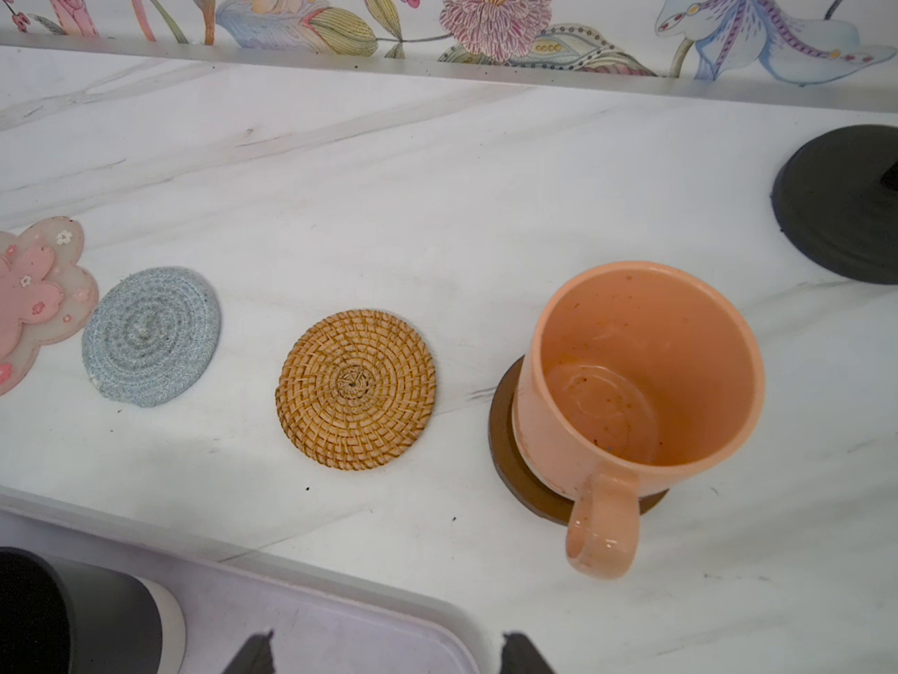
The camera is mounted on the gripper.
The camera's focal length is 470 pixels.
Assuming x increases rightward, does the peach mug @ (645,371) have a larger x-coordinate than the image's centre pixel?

yes

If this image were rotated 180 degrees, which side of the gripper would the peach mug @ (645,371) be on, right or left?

left

